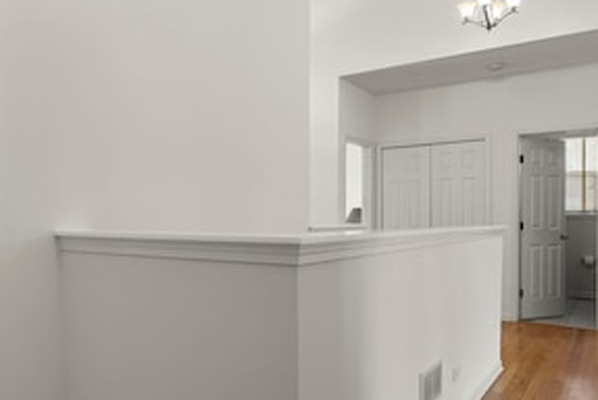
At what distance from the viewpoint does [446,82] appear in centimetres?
643

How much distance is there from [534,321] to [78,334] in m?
5.30

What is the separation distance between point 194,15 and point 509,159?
4.35 metres

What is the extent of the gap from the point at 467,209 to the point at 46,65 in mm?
5261

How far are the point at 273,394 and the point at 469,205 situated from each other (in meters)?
5.26

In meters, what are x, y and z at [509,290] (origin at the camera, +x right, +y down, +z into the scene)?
(2.16, 0.98, 6.01)

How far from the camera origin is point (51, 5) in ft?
6.33

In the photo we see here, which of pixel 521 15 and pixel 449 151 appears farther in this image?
pixel 449 151

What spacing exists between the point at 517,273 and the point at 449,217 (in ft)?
3.04

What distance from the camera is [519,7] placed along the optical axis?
17.3 ft

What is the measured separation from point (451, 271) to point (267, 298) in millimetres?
1489

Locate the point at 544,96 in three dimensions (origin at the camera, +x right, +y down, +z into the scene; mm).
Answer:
(2443, -1038, 5975)

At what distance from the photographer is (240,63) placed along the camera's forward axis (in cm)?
308

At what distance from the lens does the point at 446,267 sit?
8.59ft

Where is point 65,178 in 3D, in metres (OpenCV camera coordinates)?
(-0.91, -0.08, 1.95)

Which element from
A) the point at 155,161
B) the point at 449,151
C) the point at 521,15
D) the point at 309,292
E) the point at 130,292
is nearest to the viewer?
the point at 309,292

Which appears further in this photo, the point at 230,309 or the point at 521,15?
the point at 521,15

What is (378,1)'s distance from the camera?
5905mm

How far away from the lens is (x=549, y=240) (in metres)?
6.39

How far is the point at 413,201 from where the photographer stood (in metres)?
6.62

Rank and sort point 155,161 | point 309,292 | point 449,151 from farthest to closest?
point 449,151 > point 155,161 > point 309,292

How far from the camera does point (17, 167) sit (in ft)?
5.79

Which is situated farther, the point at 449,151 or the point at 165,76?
the point at 449,151
